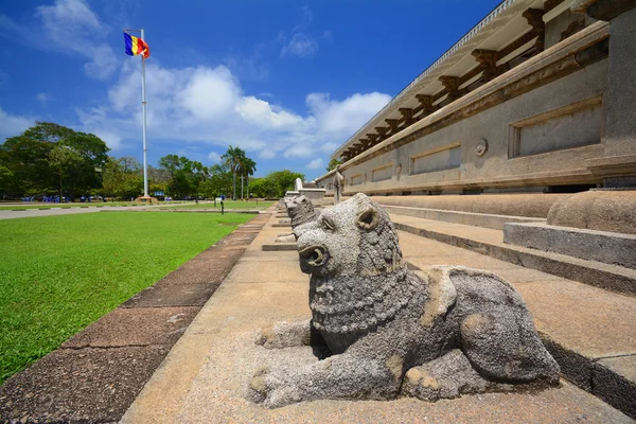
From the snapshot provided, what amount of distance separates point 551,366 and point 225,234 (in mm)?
8976

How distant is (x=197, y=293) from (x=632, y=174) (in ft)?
16.8

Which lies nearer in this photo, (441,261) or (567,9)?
(441,261)

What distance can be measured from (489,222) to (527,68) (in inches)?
107

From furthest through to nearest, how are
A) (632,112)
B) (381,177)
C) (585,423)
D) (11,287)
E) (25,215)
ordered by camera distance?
(25,215) → (381,177) → (11,287) → (632,112) → (585,423)

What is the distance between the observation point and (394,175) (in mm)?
11312

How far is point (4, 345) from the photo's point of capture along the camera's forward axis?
8.02 ft

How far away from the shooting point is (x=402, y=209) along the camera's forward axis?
947cm

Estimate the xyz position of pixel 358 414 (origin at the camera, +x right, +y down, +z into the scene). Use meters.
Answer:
(0.19, 0.93, 1.35)

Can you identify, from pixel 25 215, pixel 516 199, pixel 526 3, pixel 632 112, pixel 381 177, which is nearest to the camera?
pixel 632 112

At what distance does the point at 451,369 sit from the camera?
1.55 metres

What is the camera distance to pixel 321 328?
1.60m

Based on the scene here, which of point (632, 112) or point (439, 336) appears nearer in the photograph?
point (439, 336)

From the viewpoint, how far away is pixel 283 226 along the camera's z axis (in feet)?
29.3

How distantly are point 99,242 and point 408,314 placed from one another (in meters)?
8.75

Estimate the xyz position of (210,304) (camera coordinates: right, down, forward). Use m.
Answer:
(-1.02, 0.88, 2.80)

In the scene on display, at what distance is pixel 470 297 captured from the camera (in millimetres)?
1605

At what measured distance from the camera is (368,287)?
1.49 meters

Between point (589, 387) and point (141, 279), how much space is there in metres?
4.98

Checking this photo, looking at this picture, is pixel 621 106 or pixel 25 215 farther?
pixel 25 215

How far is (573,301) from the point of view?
7.07ft

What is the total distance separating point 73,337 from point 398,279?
9.12ft

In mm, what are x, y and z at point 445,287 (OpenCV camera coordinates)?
(688, 408, 1593)
